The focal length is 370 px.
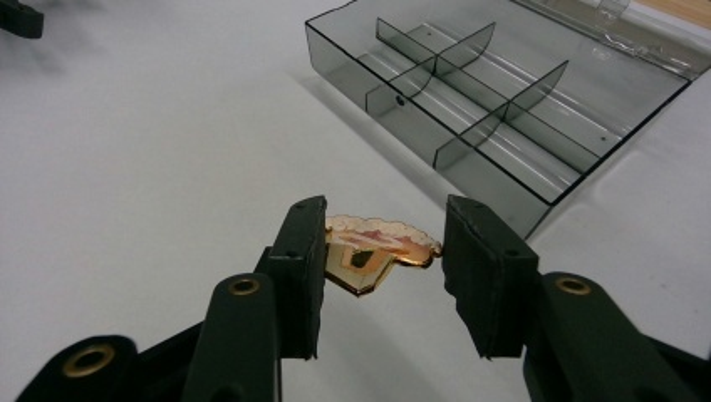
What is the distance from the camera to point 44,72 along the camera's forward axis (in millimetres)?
285

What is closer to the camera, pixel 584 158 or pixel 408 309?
pixel 408 309

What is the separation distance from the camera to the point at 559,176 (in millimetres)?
210

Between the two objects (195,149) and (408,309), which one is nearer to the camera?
(408,309)

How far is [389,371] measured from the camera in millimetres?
158

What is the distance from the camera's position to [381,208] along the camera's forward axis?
0.205 meters

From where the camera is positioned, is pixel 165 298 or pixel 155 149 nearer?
pixel 165 298

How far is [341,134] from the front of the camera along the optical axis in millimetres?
238

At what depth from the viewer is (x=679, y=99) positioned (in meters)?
0.248

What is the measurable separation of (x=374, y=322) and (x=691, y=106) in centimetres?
26.0

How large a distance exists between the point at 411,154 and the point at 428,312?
0.321 ft

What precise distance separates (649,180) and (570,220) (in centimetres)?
6.1

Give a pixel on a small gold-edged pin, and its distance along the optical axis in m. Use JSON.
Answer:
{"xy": [378, 252], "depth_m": 0.093}

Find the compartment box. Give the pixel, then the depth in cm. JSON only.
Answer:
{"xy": [505, 109], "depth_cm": 21.7}

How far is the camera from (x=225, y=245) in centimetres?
19.4

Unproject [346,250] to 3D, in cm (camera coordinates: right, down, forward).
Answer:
(-0.2, 1.3, 9.4)

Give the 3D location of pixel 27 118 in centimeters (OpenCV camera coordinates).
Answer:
(-23.0, -5.8, 25.5)

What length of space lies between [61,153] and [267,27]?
0.596ft

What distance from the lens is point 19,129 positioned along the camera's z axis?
0.248 metres
